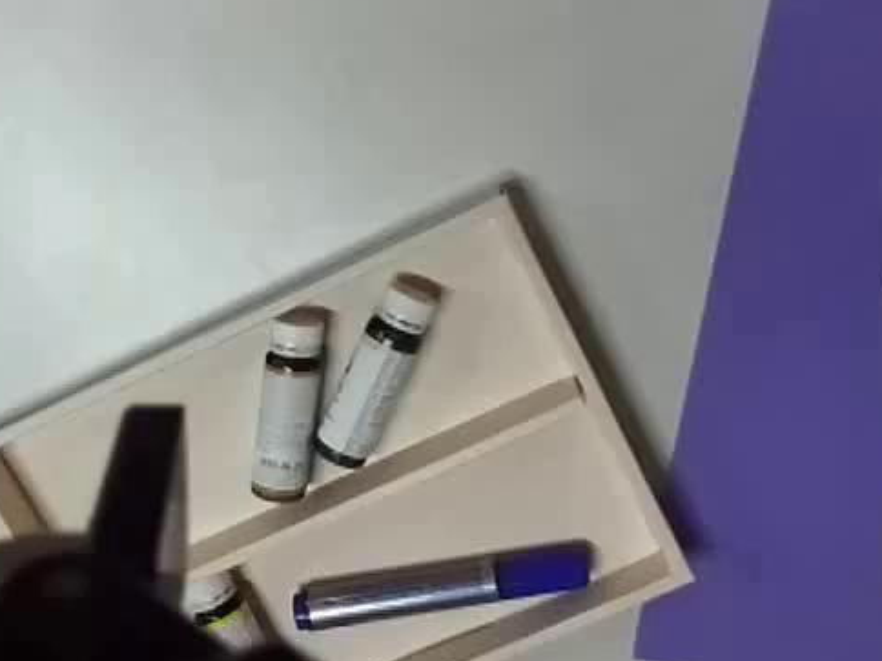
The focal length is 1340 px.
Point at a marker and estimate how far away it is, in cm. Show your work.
Location: (347, 599)
Opposite edges: (292, 608), (592, 561)
Size in pixels = √((592 - 292)² + (608 - 561)²) = 304 px
Real size ≈ 13.0 cm
Depth = focal length × real size / size in pixels = 1340 × 13.0 / 304 = 57.3 cm
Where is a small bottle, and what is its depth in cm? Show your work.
Location: (379, 366)
Opposite edges: (333, 464), (422, 278)
Size in pixels = √((422 - 333)² + (464 - 278)²) = 206 px
Real size ≈ 8.5 cm
Depth = focal length × real size / size in pixels = 1340 × 8.5 / 206 = 55.3 cm
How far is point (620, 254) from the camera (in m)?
0.545
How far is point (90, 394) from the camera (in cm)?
56.4
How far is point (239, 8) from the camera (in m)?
0.534
